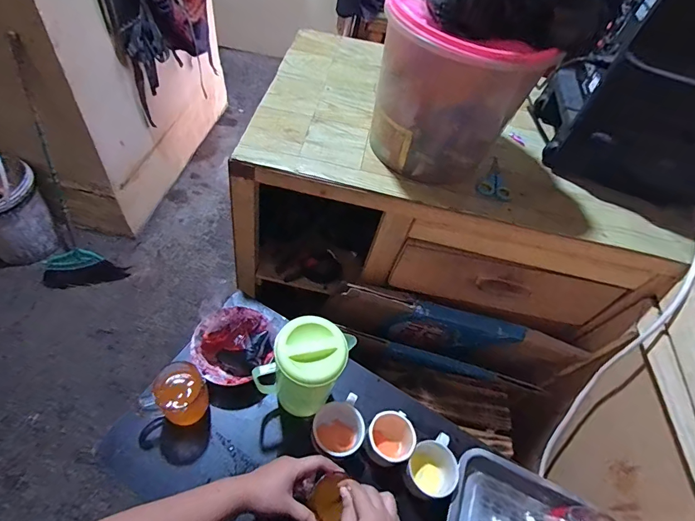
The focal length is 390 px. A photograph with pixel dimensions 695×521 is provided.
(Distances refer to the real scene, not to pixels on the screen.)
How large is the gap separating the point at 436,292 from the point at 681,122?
1.504 ft

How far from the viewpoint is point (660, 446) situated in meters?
0.68

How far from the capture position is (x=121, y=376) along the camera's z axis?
4.202ft

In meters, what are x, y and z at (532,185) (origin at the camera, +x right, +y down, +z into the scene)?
(0.327, -0.136, 0.742)

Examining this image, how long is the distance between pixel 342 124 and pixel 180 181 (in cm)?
136.7

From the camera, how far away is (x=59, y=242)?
144.0 centimetres

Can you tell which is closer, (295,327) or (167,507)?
(167,507)

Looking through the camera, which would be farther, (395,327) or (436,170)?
(395,327)

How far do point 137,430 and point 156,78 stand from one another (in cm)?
133.5

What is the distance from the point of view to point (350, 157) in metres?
0.71

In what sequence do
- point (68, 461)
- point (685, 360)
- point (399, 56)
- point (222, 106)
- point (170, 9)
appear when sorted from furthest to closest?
1. point (222, 106)
2. point (170, 9)
3. point (68, 461)
4. point (685, 360)
5. point (399, 56)

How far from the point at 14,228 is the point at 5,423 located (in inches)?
25.39

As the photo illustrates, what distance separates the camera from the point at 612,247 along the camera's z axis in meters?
0.68

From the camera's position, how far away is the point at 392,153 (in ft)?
2.23

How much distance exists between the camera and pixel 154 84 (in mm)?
1458

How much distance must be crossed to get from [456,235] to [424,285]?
153 millimetres

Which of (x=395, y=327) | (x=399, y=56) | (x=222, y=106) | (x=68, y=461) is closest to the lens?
(x=399, y=56)

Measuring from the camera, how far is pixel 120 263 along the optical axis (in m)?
1.48

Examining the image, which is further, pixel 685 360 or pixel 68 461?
pixel 68 461

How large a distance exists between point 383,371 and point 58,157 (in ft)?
4.11

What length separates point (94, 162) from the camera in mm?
1340

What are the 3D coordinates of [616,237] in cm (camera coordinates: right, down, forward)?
(43.1, -3.7, 68.3)

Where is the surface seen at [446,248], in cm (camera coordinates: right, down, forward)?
(17.9, -2.2, 74.9)
